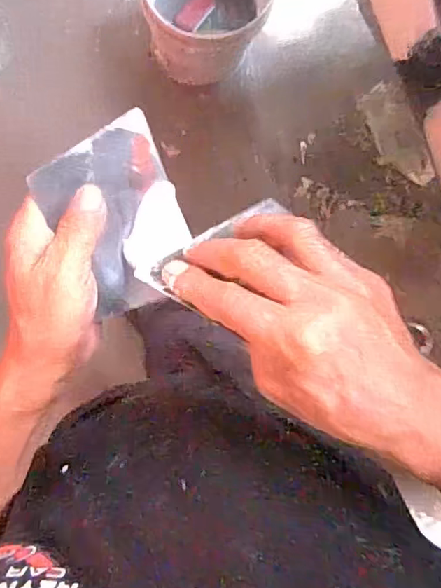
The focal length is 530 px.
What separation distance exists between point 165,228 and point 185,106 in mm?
1159

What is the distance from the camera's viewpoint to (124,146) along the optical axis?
33.1cm

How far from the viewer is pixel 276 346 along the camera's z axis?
26.8 centimetres

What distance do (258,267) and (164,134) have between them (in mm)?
1259

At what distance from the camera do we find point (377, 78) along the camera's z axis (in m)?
1.46

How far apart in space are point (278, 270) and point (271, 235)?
0.110ft

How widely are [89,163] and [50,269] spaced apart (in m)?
0.08

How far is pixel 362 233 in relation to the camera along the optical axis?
1.47m

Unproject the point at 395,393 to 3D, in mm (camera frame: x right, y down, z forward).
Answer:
(83, 46, 291)

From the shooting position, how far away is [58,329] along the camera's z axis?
11.52 inches

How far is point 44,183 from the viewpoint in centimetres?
30.7

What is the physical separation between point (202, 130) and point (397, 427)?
125.8 cm

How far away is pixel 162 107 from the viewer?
142.6 cm

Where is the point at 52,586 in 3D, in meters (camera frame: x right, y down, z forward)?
(-0.084, 0.139, 0.261)

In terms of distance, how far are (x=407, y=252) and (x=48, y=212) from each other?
127.4cm

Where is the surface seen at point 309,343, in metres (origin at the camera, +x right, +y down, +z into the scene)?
(0.039, 0.020, 0.265)

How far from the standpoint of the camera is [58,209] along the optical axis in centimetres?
31.5

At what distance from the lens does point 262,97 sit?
4.661ft
